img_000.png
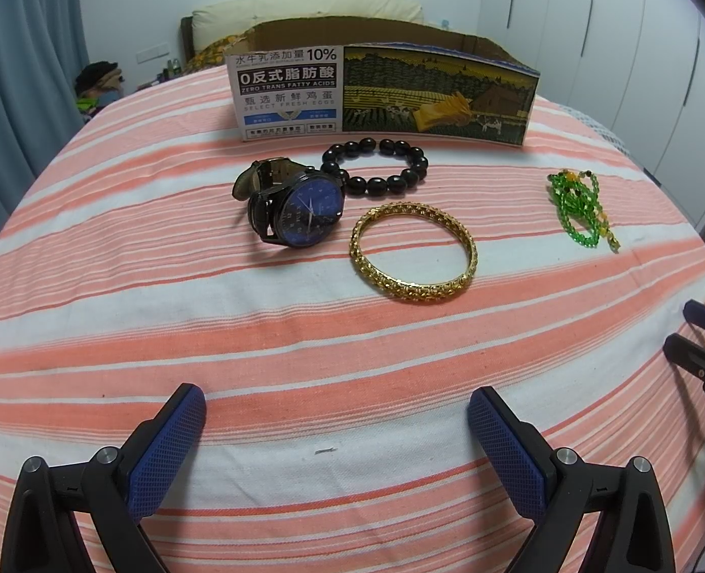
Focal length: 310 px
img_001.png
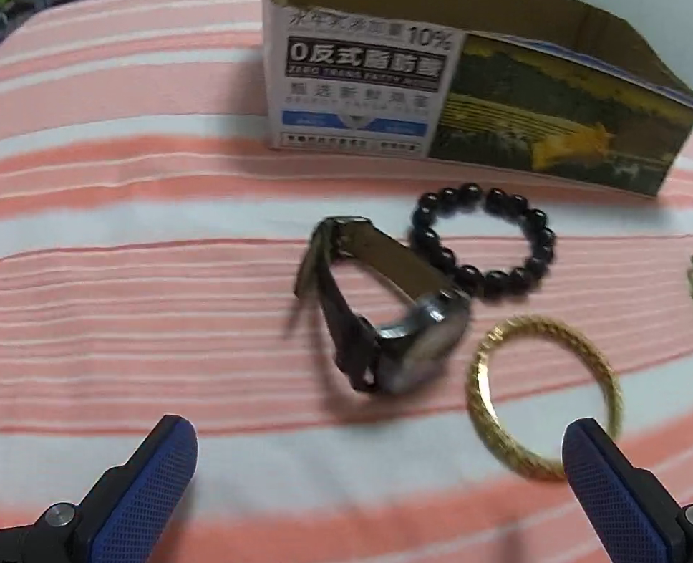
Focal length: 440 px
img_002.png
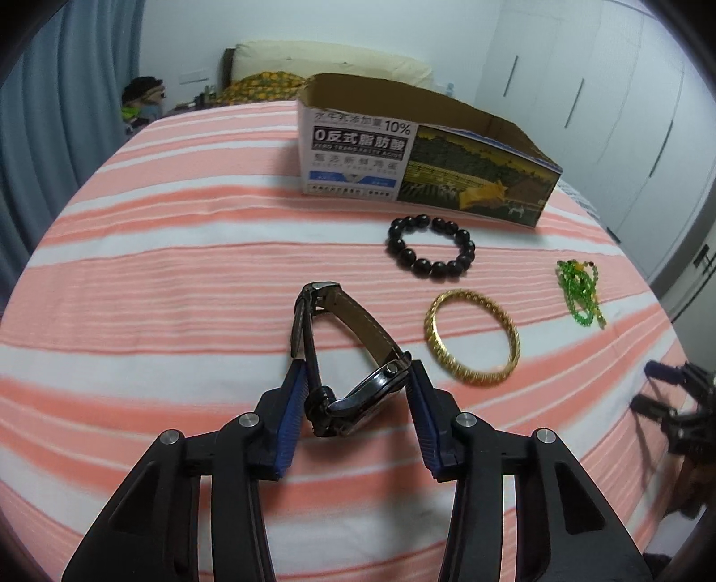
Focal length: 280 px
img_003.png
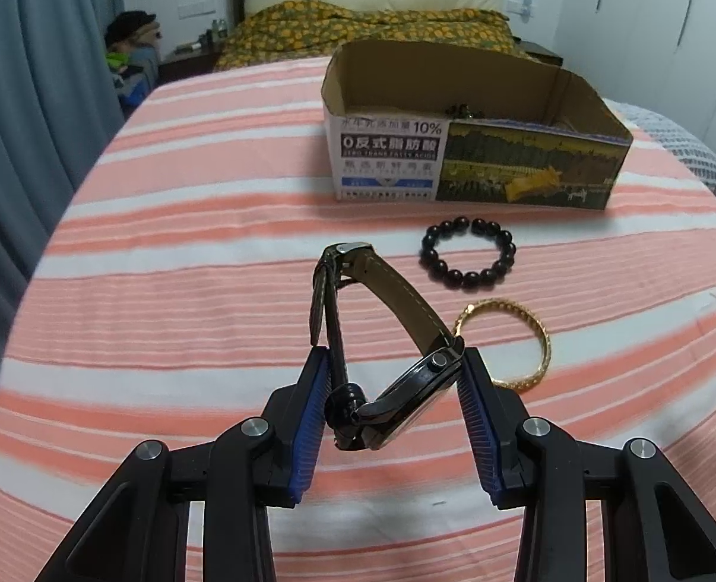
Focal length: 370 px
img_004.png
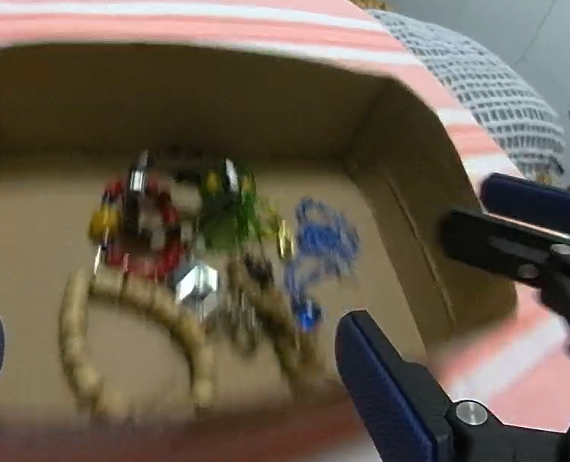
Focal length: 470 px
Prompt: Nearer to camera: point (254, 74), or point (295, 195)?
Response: point (254, 74)

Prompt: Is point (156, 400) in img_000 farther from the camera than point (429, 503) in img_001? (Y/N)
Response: N

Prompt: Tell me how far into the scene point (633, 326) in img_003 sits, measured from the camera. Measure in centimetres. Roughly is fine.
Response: ~22 centimeters

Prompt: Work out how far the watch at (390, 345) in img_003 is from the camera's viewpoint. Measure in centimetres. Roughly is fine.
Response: ~22 centimeters

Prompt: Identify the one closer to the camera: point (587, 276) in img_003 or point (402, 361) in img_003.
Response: point (402, 361) in img_003

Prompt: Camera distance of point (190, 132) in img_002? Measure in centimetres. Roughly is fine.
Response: ~33 centimeters

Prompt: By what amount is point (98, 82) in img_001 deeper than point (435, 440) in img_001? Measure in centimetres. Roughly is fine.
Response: ~13 centimeters

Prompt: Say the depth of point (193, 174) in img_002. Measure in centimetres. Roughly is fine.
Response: ~24 centimeters

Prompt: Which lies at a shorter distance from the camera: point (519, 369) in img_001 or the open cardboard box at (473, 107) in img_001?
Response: point (519, 369) in img_001

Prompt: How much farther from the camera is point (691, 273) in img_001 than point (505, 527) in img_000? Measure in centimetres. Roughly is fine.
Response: 14 centimeters

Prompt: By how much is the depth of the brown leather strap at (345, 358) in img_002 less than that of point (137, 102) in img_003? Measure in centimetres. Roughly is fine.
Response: 142 centimeters

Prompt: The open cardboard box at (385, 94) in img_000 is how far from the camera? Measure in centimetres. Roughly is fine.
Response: ~22 centimeters

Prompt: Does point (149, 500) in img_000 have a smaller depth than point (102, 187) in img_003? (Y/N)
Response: Y

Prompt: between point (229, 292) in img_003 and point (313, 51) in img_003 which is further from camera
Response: point (313, 51) in img_003

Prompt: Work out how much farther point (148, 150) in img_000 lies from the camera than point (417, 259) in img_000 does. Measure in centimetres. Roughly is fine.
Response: ~8 centimeters

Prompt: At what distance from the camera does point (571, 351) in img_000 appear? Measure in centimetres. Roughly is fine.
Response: ~13 centimeters

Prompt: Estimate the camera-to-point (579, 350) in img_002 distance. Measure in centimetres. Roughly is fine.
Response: ~17 centimeters

